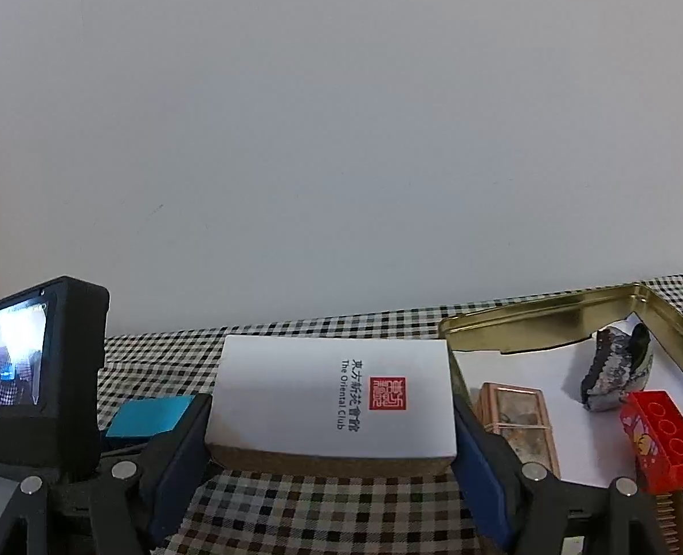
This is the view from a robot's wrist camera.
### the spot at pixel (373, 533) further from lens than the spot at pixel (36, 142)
no

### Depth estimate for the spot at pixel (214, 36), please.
0.218m

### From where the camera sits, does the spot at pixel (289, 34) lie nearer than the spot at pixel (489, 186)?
yes

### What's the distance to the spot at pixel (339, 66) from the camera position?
0.231m

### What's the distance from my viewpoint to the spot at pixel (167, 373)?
0.280m

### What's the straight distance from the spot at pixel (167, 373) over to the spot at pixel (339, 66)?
0.292m

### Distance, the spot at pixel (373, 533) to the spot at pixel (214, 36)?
0.345m

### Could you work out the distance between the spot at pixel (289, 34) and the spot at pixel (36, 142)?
0.287m

